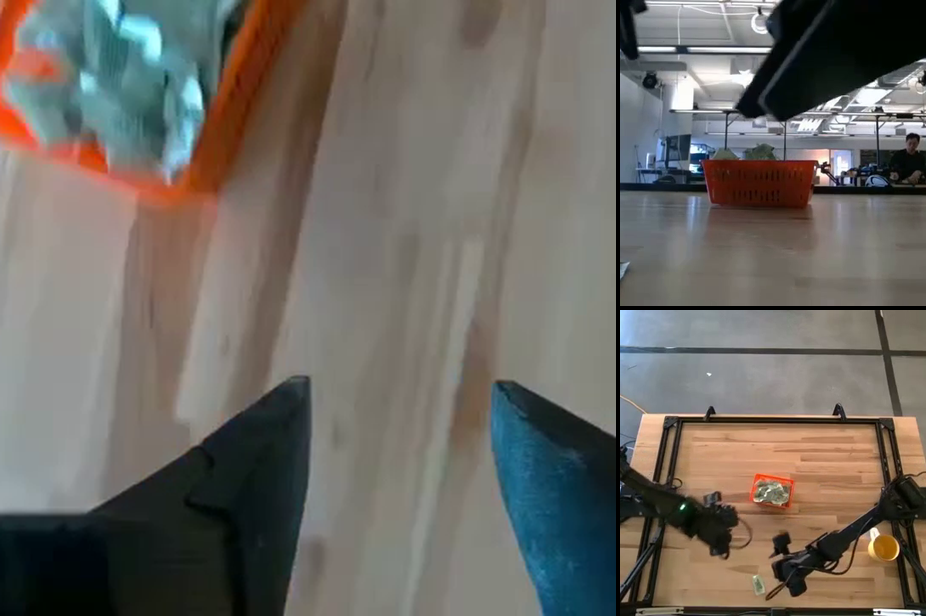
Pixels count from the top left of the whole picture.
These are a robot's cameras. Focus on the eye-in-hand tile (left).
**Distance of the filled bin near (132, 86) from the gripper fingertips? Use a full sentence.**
The separation between the fingertips and the filled bin near (132, 86) measures 0.198m.

